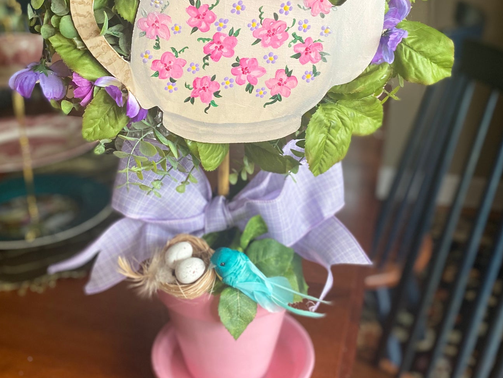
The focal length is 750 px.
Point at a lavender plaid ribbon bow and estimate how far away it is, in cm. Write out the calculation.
Position in the image: (206, 214)
Edges: (50, 266), (343, 205)
Apparent size = √((343 − 50)² + (266 − 205)²) = 299 px
Actual size ≈ 22.4 cm
Distance from the camera = focal length × actual size / apparent size = 750 × 22.4 / 299 = 56.2 cm
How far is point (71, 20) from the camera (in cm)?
47.7
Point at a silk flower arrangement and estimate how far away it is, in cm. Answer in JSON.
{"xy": [226, 11], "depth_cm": 46.9}
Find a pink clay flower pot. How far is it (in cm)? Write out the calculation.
Position in the image: (220, 343)
Edges: (159, 295), (269, 364)
Apparent size = √((269 − 159)² + (364 − 295)²) = 130 px
Actual size ≈ 9.8 cm
Distance from the camera = focal length × actual size / apparent size = 750 × 9.8 / 130 = 56.5 cm
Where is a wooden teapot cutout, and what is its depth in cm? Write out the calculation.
Position in the image: (232, 29)
Edges: (72, 18), (378, 38)
Apparent size = √((378 − 72)² + (38 − 18)²) = 307 px
Actual size ≈ 19.3 cm
Distance from the camera = focal length × actual size / apparent size = 750 × 19.3 / 307 = 47.1 cm
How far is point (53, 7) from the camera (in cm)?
47.4
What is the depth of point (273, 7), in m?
0.467
